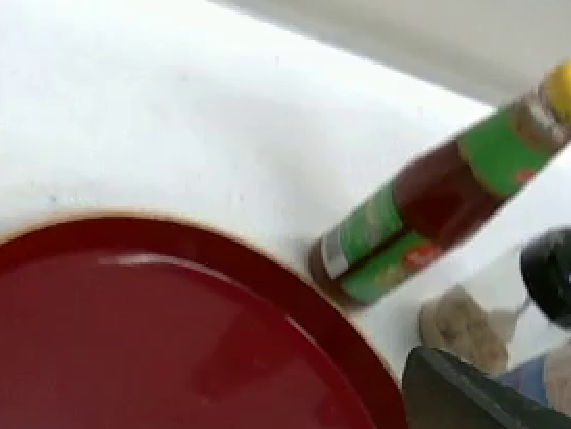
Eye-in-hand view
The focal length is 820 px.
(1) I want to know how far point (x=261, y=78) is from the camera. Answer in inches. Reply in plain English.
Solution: Around 22.6in.
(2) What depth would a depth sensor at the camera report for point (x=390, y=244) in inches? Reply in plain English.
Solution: Around 17.9in.
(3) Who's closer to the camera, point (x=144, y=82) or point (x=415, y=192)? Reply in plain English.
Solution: That's point (x=415, y=192).
